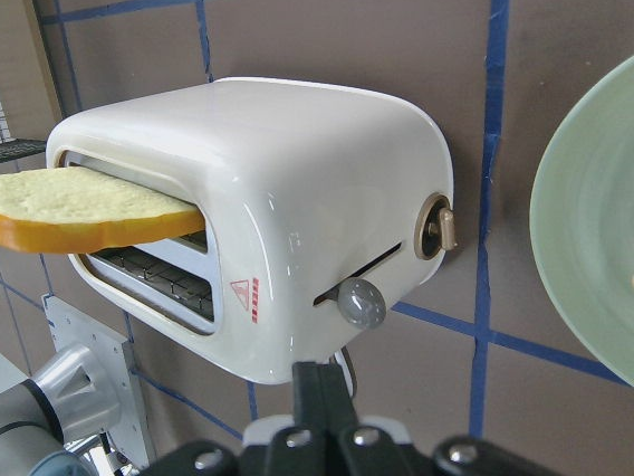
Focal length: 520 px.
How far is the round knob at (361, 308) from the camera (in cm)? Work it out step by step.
Actual size ≈ 2.1 cm
Edge pixels: (361, 279), (361, 327)
Size in the image = 327 − 279 = 48 px
Depth = focal length × actual size ÷ size in the image = 520 × 2.1 ÷ 48 = 22.8 cm
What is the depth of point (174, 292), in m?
0.298
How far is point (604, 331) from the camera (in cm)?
27.9
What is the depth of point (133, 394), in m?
0.755
